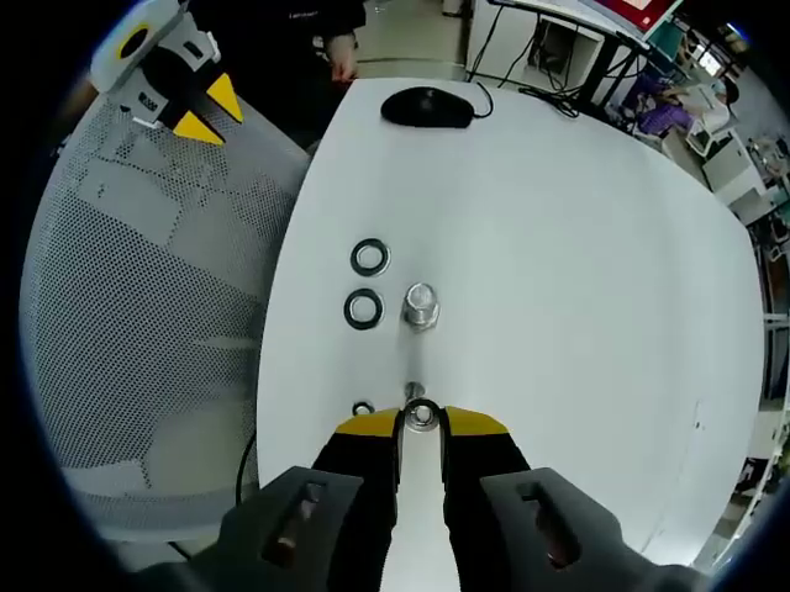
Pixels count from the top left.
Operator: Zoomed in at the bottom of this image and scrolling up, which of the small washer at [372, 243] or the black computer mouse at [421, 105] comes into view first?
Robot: the small washer
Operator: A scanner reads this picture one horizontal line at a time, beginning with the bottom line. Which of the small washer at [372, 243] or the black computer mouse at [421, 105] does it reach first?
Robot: the small washer
